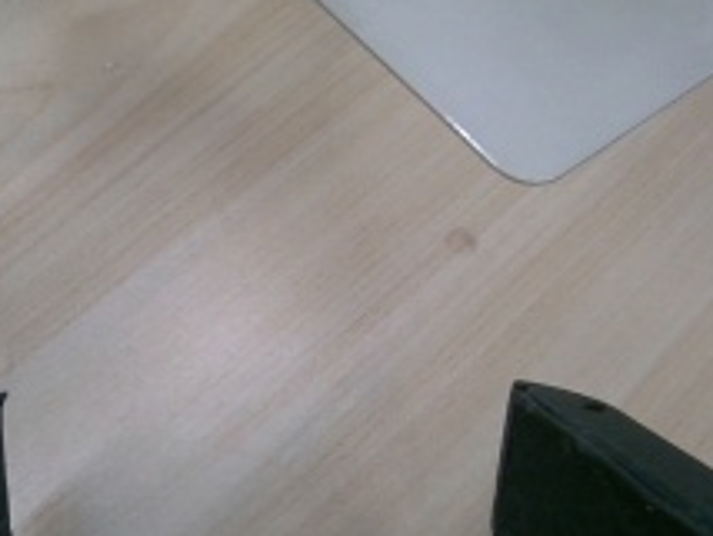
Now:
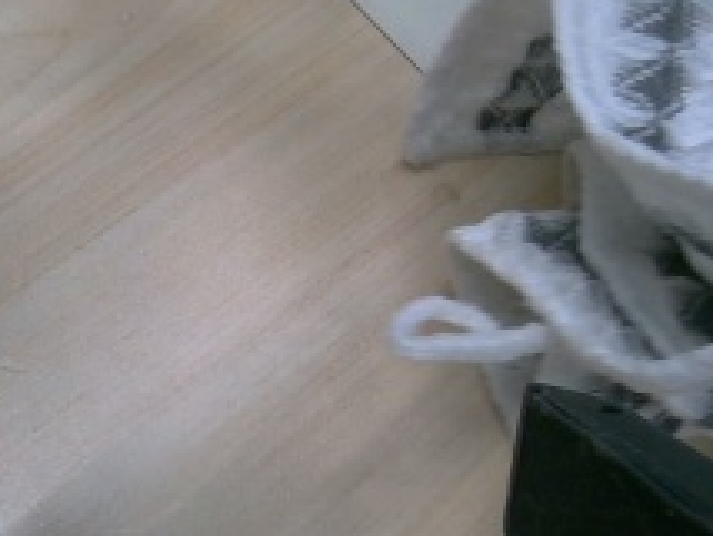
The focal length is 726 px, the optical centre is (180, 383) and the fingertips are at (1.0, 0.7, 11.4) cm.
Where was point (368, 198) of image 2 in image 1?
[376, 250]
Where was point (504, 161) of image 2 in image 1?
[522, 199]
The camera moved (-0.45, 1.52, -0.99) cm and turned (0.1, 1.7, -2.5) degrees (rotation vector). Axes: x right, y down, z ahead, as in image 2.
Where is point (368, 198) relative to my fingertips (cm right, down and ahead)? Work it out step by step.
Same point in image 1: (376, 250)
Lens distortion: small
With the camera's turn undone = (376, 250) rotated by (-0.1, -1.7, 2.5) degrees = (359, 260)
Parallax in y = 260 − 198 = 62 px
Pixels from centre = 260 − 383 = -123 px
Depth = (focal length × move down − pixels from centre × move ahead) ÷ parallax = (726 × 1.52 − (-123) × (-0.99)) ÷ 62 = (1103.52 − 121.77) ÷ 62 = 981.75 ÷ 62 = 15.8 cm
Right of the camera = (x − centre x) × depth ÷ focal length = (368 − 180) × 15.8 ÷ 726 = 4.1 cm
Down from the camera = (y − centre y) × depth ÷ focal length = (198 − 383) × 15.8 ÷ 726 = -4.0 cm
Offset = (right, down, depth) − fingertips = (4.1, -4.0, 15.8) − (1.0, 0.7, 11.4) = (3.1, -4.7, 4.4) cm
Between the fingers? no
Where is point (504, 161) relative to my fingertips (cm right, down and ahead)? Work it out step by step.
Same point in image 1: (522, 199)
Lens distortion: small
With the camera's turn undone = (522, 199) rotated by (-0.1, -1.7, 2.5) degrees = (503, 217)
Parallax in y = 217 − 161 = 56 px
Pixels from centre = 217 − 383 = -166 px
Depth = (focal length × move down − pixels from centre × move ahead) ÷ parallax = (726 × 1.52 − (-166) × (-0.99)) ÷ 56 = (1103.52 − 164.34) ÷ 56 = 939.18 ÷ 56 = 16.8 cm
Right of the camera = (x − centre x) × depth ÷ focal length = (504 − 180) × 16.8 ÷ 726 = 7.5 cm
Down from the camera = (y − centre y) × depth ÷ focal length = (161 − 383) × 16.8 ÷ 726 = -5.1 cm
Offset = (right, down, depth) − fingertips = (7.5, -5.1, 16.8) − (1.0, 0.7, 11.4) = (6.5, -5.8, 5.4) cm
Between the fingers? no
